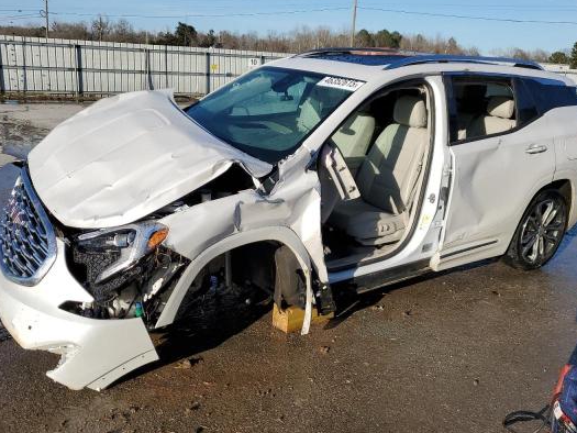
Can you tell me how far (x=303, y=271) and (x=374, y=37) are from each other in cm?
5256

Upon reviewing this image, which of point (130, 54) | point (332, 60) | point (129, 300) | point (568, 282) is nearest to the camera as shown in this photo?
point (129, 300)

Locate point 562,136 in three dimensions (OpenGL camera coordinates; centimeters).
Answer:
(249, 73, -508)

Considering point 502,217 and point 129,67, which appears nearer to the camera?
point 502,217

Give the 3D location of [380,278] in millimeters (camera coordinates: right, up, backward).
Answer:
(664, -446, -4004)

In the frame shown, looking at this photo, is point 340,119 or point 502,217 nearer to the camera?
point 340,119

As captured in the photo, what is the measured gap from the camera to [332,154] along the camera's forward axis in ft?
11.8

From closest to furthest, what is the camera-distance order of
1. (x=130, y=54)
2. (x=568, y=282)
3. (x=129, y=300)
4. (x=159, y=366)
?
(x=129, y=300)
(x=159, y=366)
(x=568, y=282)
(x=130, y=54)

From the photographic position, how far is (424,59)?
4230 millimetres

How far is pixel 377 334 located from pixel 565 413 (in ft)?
4.92

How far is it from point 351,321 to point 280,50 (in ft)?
164

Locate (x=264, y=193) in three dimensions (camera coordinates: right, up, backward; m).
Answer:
(-0.14, 0.13, -3.16)

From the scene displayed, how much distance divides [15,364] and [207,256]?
1.52 meters

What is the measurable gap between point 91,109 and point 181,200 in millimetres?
1752

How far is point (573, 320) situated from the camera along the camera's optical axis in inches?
181

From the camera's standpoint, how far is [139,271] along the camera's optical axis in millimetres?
2773

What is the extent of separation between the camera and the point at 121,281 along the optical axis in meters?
2.74

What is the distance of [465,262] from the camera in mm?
4613

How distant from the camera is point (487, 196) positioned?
14.8 feet

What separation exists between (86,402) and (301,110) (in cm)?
234

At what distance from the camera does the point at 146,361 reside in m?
2.94

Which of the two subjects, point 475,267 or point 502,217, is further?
point 475,267

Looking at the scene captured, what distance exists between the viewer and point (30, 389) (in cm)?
323
